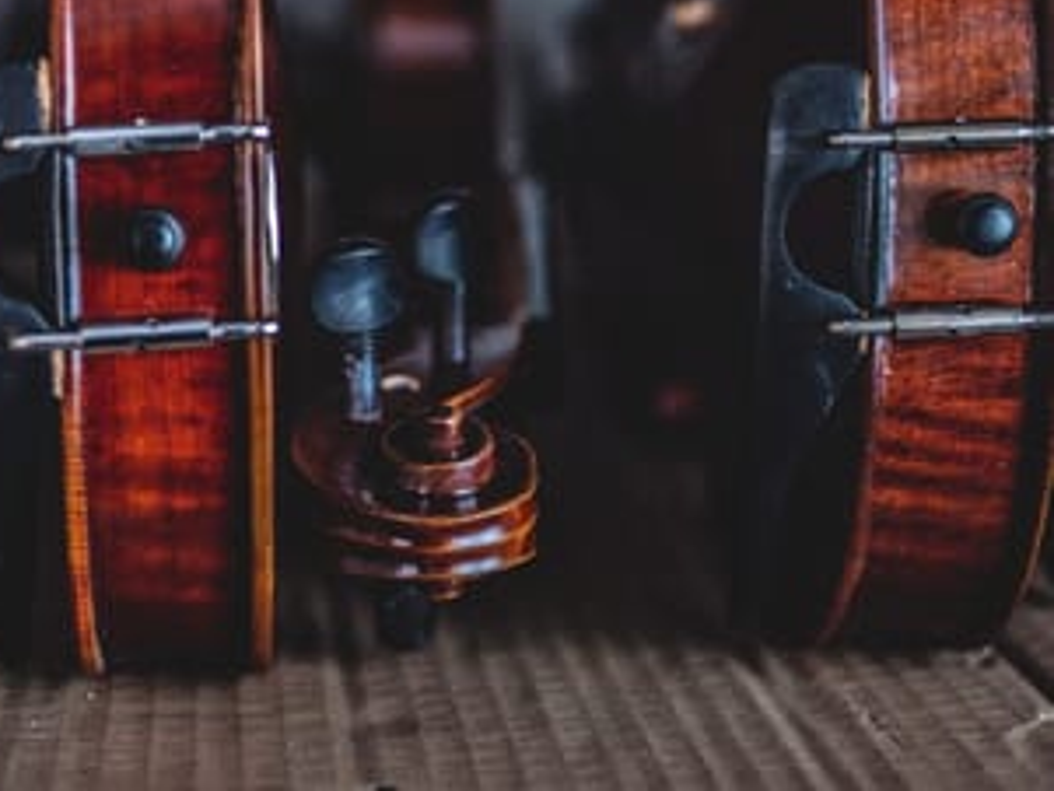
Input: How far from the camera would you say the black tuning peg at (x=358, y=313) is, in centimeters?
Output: Close to 79.6 cm.
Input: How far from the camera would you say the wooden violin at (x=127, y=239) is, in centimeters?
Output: Close to 77.9 cm.
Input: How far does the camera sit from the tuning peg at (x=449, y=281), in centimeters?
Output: 83.9 cm.
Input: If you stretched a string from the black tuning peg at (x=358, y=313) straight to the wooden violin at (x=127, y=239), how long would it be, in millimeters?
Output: I get 58 mm.
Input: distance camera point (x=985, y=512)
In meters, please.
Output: I'd say 0.804 m.
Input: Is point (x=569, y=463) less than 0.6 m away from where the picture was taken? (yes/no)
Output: no
